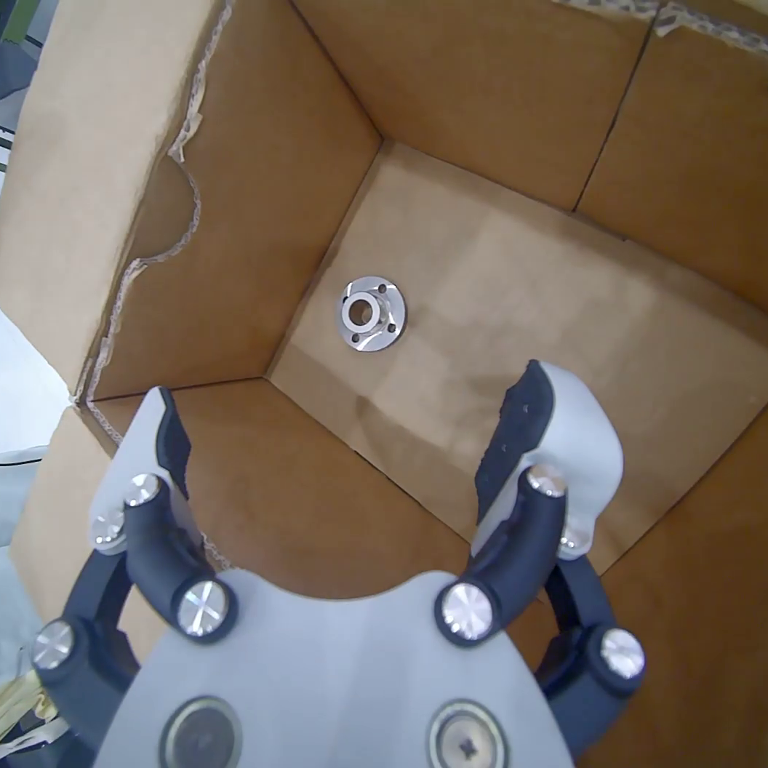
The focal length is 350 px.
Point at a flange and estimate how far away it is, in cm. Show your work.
Location: (372, 314)
Edges: (372, 276), (372, 352)
Size in the image = 352 - 276 = 76 px
Real size ~ 5.6 cm
Distance from the camera = focal length * real size / size in the image = 350 * 5.6 / 76 = 25.8 cm
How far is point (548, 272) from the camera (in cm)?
21.3
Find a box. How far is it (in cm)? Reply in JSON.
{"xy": [478, 95], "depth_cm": 14.3}
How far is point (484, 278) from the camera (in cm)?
23.0
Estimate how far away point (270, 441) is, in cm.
24.0
